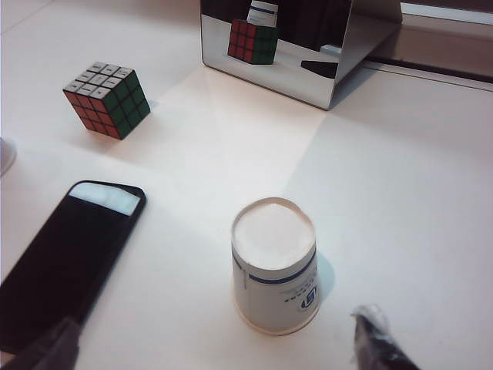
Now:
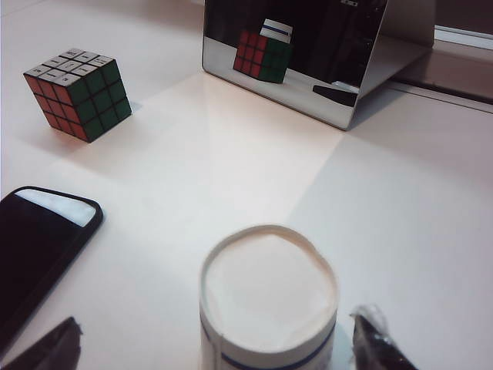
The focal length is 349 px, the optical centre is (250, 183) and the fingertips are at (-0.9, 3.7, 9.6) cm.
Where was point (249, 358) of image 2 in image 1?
[265, 274]
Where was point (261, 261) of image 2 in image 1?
[268, 220]
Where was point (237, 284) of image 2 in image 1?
[254, 234]
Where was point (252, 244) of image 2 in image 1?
[261, 210]
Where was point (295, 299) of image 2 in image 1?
[290, 239]
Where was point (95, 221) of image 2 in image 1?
[141, 203]
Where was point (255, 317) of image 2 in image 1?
[267, 252]
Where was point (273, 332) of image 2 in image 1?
[278, 258]
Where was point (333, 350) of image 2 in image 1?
[318, 270]
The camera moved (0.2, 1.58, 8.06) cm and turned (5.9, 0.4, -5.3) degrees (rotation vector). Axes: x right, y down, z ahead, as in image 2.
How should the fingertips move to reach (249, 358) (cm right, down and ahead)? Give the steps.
Match in image 1: (265, 274)
Lens distortion: small
Without the rotation = (265, 274) rotated by (-5.9, -0.4, 5.3) degrees = (253, 314)
Disparity in y = 314 - 358 = -44 px
Pixels from centre = 314 - 183 = 131 px
Depth = (focal length * move down - pixels from centre * move ahead) / disparity = (349 * 1.58 - 131 * 8.06) / (-44) = (551.42 - 1055.86) / (-44) = -504.44 / (-44) = 11.5 cm
Right of the camera = (x - centre x) * depth / focal length = (249 - 250) * 11.5 / 349 = 0.0 cm
Down from the camera = (y - centre y) * depth / focal length = (358 - 183) * 11.5 / 349 = 5.8 cm
Offset = (right, down, depth) - fingertips = (0.0, 5.8, 11.5) - (-0.9, 3.7, 9.6) = (0.9, 2.1, 1.9) cm
Is that point where the fingertips would close? no
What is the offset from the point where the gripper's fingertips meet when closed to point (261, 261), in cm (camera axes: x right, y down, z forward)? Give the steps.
Match in image 1: (268, 220)
Lens distortion: small
Without the rotation = (268, 220) rotated by (-5.9, -0.4, 5.3) degrees = (261, 258)
Disparity in y = 258 - 261 = -3 px, too small to triangulate
Depth by eye ≈ 14.0 cm
Right of the camera = (x - centre x) * depth / focal length = (261 - 250) * 14.0 / 349 = 0.4 cm
Down from the camera = (y - centre y) * depth / focal length = (261 - 183) * 14.0 / 349 = 3.1 cm
Offset = (right, down, depth) - fingertips = (0.4, 3.1, 14.0) - (-0.9, 3.7, 9.6) = (1.3, -0.6, 4.4) cm
Is that point where the fingertips would close? no
